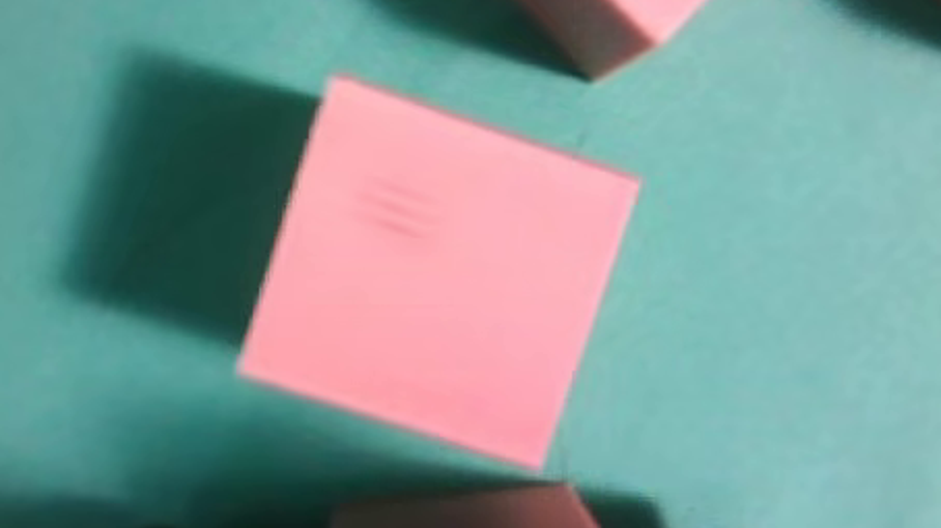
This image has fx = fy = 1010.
Prompt: open gripper how much for the pink cube at [446, 249]?
Response: The width across the pink cube at [446, 249] works out to 0.030 m.

Prompt: What's the camera depth reading for the pink cube at [446, 249]?
Response: Seen from the camera, the pink cube at [446, 249] lies at a depth of 0.094 m.

